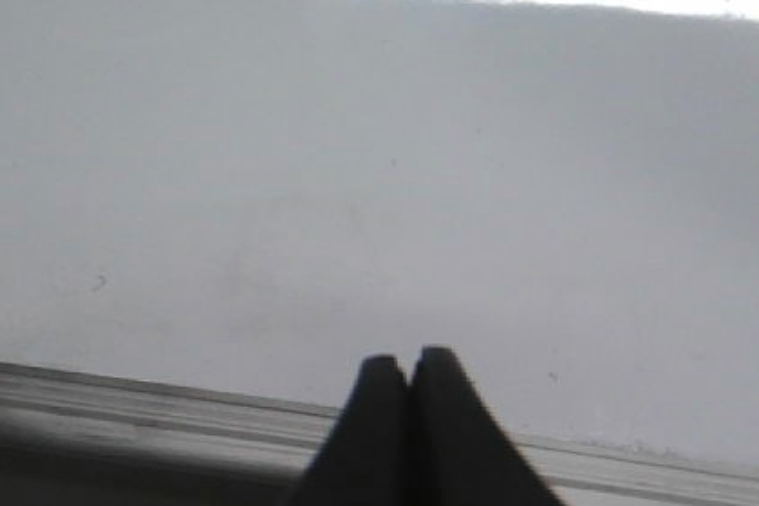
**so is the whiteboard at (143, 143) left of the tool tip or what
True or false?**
True

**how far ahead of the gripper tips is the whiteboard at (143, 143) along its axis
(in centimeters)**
~14.9 cm

